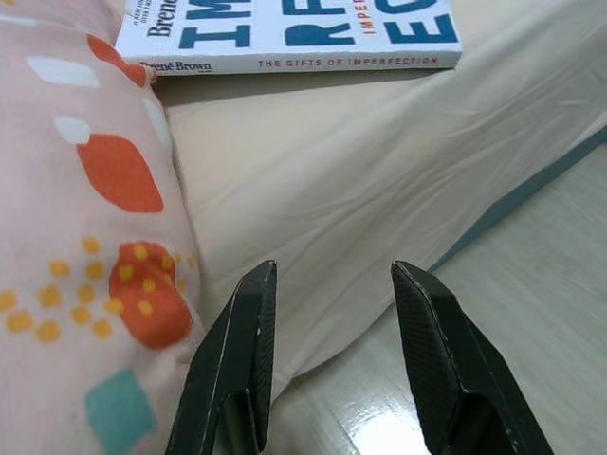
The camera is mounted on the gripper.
> Is point (258, 248) more than 0.5 metres from where the picture was taken?
1: Yes
2: No
2
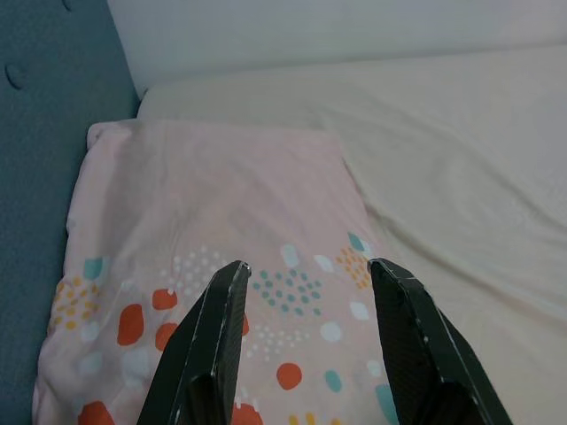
> Is point (274, 365) more than 0.11 metres from where the picture was taken?
1: No
2: Yes
2
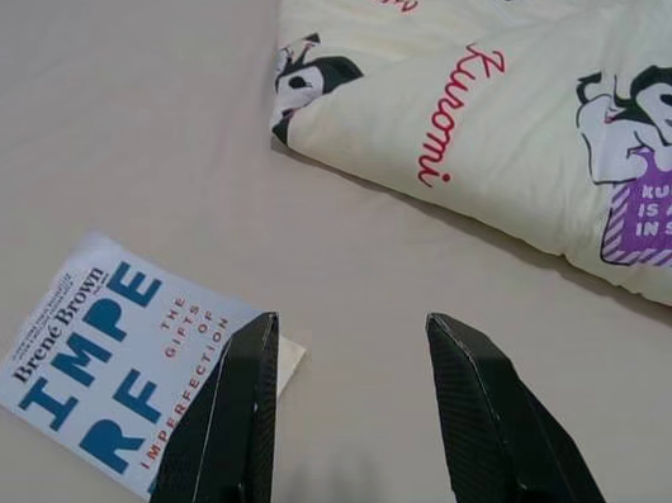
> Is point (531, 94) more than 0.18 metres from where the picture was taken?
1: Yes
2: No
1
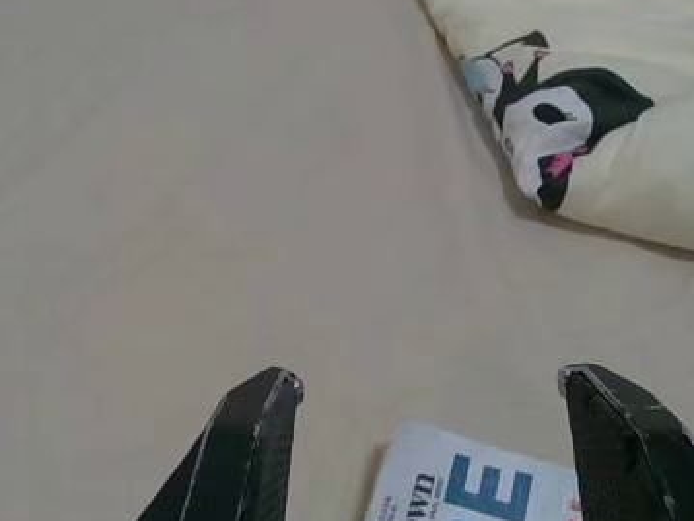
> Is point (659, 306) more than 0.9 metres from where the picture was taken?
1: No
2: Yes
1
